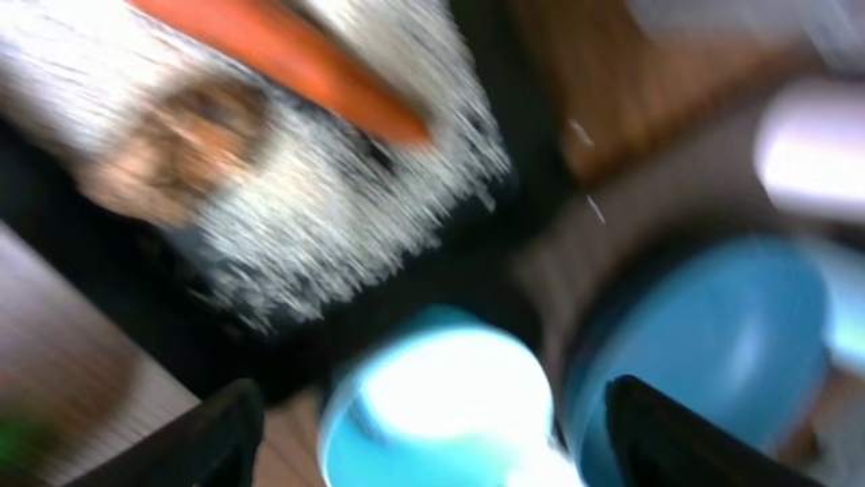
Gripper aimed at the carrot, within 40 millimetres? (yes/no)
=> no
